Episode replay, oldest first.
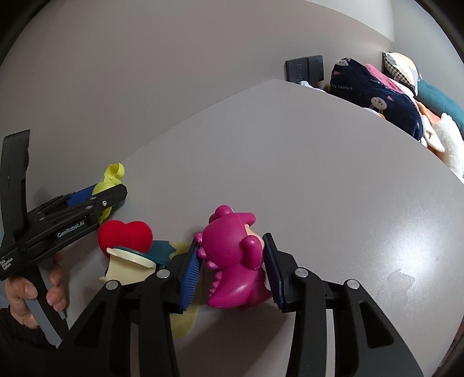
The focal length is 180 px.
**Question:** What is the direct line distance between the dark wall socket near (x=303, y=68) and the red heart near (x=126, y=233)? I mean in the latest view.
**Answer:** Around 50.1cm

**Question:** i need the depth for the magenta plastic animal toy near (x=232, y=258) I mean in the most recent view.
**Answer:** Around 9.4cm

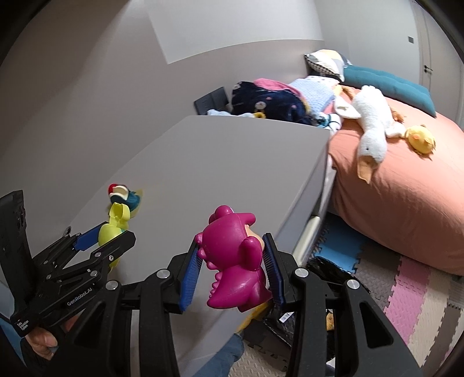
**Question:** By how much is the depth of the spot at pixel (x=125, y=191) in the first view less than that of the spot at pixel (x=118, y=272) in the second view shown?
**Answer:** 5.0cm

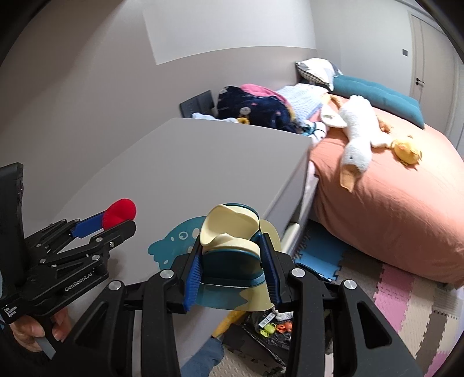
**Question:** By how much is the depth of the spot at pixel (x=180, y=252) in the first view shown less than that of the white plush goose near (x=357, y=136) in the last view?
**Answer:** 54.6cm

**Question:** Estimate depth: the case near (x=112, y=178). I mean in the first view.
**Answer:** Around 17.9cm

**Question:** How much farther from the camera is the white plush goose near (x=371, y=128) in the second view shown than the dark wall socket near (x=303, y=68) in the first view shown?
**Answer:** 26.2cm

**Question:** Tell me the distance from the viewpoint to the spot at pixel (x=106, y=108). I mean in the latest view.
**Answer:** Around 38.6cm

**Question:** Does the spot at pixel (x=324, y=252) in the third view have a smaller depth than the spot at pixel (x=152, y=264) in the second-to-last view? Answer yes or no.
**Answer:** No

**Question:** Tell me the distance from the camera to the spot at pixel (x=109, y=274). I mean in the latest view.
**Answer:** Around 20.3cm

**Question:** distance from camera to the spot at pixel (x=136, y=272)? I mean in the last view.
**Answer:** Around 20.4cm

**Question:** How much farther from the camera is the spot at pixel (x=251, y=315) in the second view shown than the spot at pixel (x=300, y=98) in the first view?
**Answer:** 42.8cm

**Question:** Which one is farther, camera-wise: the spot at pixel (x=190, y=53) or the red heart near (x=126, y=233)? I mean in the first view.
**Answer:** The spot at pixel (x=190, y=53)

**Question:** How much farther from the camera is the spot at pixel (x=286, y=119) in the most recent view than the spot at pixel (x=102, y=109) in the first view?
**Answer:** 39.9cm

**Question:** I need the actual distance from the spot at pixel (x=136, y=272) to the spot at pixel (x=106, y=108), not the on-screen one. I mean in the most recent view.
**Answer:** Around 47.5cm

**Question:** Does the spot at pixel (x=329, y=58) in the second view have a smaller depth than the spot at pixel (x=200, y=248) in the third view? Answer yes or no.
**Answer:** No

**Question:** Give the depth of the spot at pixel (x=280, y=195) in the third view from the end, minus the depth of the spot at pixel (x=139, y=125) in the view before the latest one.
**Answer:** -32.8cm

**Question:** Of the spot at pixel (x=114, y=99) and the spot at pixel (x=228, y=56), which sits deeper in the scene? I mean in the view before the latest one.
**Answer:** The spot at pixel (x=228, y=56)

